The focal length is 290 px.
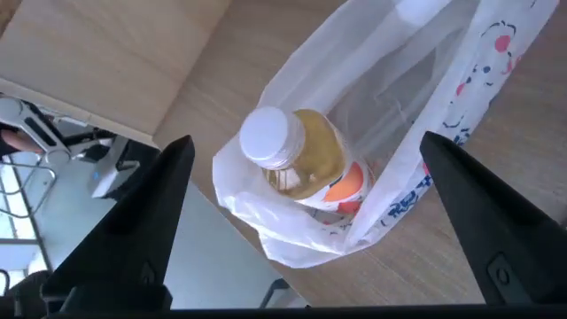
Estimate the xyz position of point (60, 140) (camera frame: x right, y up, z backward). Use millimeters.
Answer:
(-1215, 99, -1576)

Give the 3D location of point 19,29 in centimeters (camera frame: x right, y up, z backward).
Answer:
(-34.5, 16.9, -37.8)

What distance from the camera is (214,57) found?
0.540 m

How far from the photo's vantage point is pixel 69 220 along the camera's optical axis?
2.140 meters

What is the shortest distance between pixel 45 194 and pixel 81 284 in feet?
10.169

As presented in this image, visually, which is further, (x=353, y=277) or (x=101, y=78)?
(x=101, y=78)

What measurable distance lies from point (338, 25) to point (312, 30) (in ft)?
0.389

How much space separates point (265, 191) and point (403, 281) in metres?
0.156

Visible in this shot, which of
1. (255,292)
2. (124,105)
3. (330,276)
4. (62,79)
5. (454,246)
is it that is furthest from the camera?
(255,292)

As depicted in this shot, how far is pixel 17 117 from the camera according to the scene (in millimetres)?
1352

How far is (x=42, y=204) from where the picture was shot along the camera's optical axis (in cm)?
245.1

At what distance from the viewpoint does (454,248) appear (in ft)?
0.857

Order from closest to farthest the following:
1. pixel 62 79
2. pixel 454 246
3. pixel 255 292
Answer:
1. pixel 454 246
2. pixel 62 79
3. pixel 255 292

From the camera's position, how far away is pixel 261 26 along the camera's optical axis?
498 mm

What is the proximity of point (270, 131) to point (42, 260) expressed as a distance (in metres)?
2.789

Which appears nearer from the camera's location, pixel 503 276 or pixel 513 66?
pixel 503 276

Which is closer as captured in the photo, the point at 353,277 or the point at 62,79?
the point at 353,277

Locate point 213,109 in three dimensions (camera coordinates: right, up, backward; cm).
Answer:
(-11.7, 8.4, -49.5)

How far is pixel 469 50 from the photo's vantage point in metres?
0.198

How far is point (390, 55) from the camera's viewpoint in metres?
0.329

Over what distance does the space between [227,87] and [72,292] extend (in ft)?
1.520

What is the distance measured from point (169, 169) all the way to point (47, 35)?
451mm

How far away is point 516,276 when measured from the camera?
69 mm
